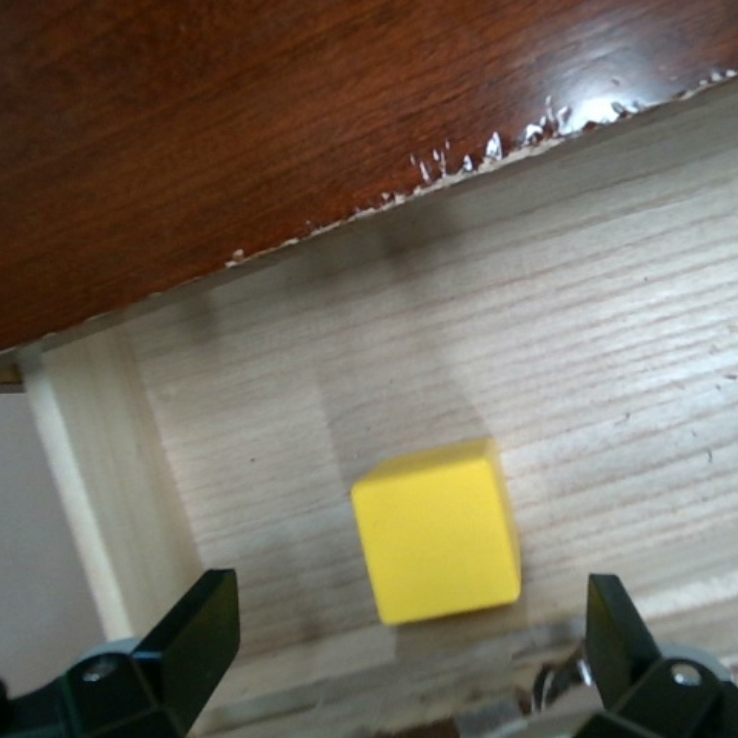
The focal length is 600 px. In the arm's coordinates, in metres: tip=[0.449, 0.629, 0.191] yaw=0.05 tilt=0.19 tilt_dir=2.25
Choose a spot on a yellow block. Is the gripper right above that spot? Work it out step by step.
Yellow block: pixel (431, 508)
Spot straight below the gripper: (434, 556)
Error right in the picture ~ -0.001 m
Error up in the picture ~ 0.016 m
Picture right, in the arm's axes = (cos(yaw), sin(yaw)) = (cos(0.05), sin(0.05)) = (0.999, 0.050)
Picture up, in the arm's axes = (-sin(yaw), cos(yaw)) = (-0.050, 0.999)
Move = error right * picture right + error up * picture up = -0.001 * (0.999, 0.050) + 0.016 * (-0.050, 0.999) = (-0.002, 0.016) m
New position = tip + move = (0.449, 0.629) + (-0.002, 0.016) = (0.447, 0.645) m
Length of the move = sqrt((-0.002)**2 + 0.016**2) = 0.016 m
Lined up (within 0.02 m)? 0.016 < 0.02, so yes
